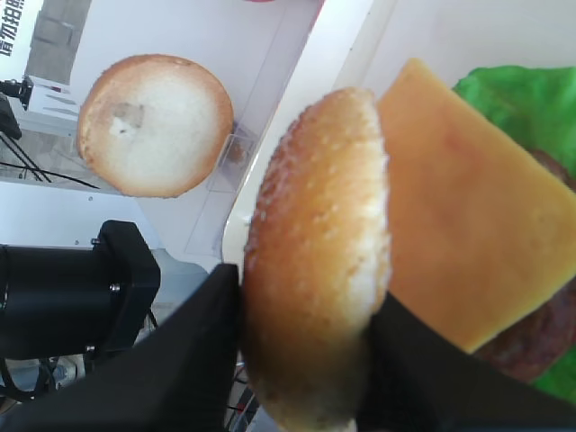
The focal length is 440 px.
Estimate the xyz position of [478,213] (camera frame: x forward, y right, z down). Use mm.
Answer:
(130, 55, 3)

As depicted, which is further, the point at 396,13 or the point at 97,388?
the point at 396,13

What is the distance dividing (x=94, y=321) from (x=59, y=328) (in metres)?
0.027

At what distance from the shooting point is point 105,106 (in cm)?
25.1

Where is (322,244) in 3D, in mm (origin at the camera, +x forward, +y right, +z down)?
(88, 6, 8)

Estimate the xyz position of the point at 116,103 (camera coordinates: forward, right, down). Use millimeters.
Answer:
(253, -100, -57)

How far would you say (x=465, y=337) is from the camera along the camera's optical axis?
0.129 metres

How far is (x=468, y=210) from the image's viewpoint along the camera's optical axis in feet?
0.432

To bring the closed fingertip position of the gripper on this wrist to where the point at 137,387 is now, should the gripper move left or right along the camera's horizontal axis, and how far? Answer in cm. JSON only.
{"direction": "left", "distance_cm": 2.1}

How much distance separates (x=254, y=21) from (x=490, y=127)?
0.714 feet

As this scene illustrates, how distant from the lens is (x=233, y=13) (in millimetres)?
322

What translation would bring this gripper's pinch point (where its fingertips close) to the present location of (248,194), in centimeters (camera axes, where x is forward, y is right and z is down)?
(14.6, -2.5, -3.0)

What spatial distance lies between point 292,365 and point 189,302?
0.026 metres

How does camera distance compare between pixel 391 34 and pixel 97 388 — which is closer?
pixel 97 388

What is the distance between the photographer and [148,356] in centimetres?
7.4

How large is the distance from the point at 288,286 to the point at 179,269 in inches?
57.38

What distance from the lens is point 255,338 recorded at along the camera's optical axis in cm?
9.9

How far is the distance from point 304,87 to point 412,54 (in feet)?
0.199

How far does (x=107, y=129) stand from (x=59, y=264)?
0.621ft

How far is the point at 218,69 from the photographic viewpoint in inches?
13.02

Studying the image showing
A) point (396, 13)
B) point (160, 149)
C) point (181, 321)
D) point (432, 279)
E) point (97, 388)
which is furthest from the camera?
point (160, 149)

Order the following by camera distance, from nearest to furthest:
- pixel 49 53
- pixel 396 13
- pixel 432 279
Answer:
1. pixel 432 279
2. pixel 396 13
3. pixel 49 53

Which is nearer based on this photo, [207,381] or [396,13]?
[207,381]

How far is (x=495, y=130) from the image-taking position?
128 millimetres

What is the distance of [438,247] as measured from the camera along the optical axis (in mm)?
138

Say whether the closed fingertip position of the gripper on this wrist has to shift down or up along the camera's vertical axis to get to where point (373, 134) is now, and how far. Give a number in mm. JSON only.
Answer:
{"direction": "up", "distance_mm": 40}

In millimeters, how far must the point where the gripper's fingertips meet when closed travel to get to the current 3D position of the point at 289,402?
32
